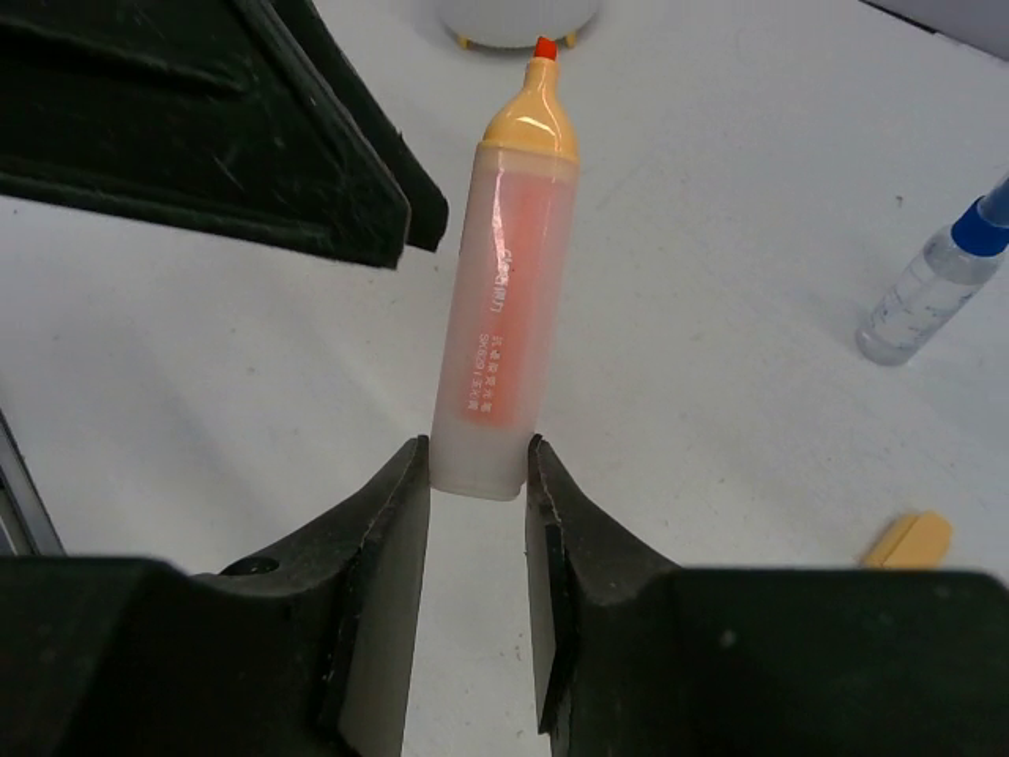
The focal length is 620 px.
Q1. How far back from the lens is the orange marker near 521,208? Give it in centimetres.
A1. 13.3 cm

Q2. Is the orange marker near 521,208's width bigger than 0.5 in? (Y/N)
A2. Y

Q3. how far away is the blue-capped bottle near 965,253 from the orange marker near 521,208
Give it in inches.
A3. 9.8 in

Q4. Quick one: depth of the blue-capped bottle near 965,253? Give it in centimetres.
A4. 27.5 cm

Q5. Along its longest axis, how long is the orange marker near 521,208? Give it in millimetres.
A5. 102 mm

